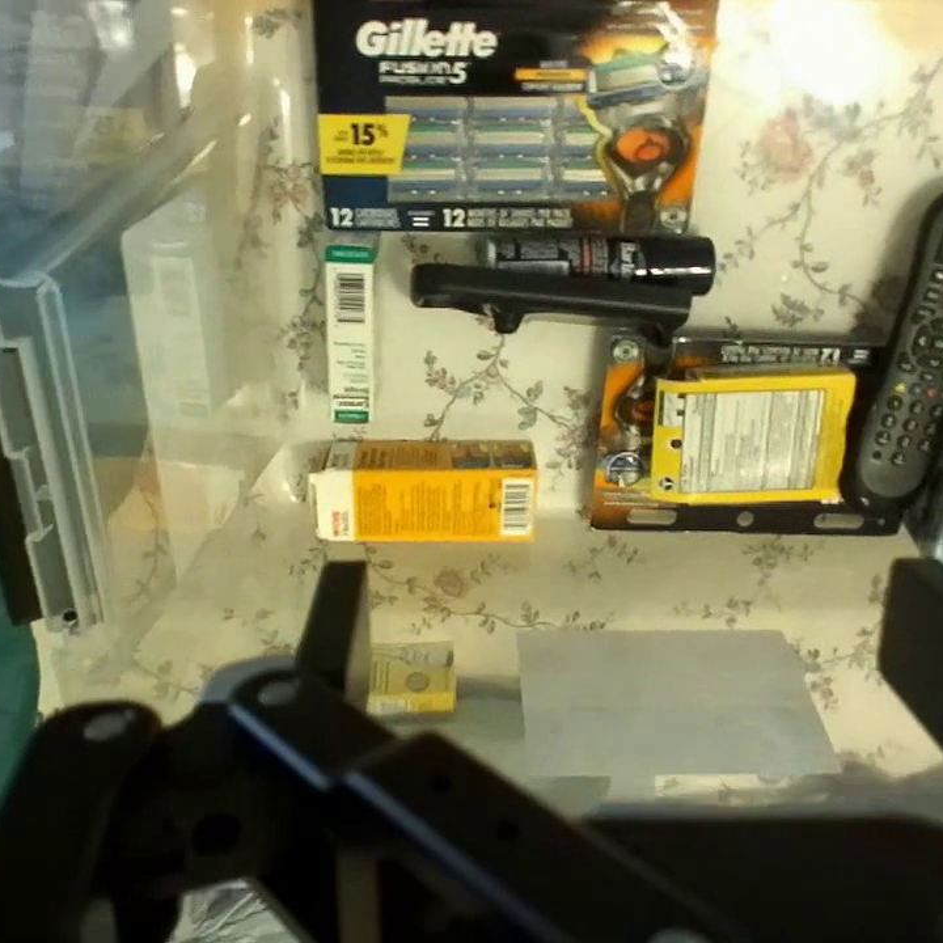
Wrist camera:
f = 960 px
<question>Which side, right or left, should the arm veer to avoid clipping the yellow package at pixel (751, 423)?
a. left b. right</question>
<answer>a</answer>
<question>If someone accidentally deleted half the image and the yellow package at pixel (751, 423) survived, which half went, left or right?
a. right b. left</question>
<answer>b</answer>
